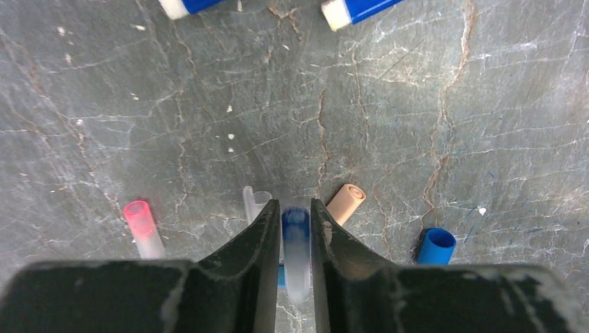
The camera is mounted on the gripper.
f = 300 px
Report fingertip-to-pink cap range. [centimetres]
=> 8.4 centimeters.
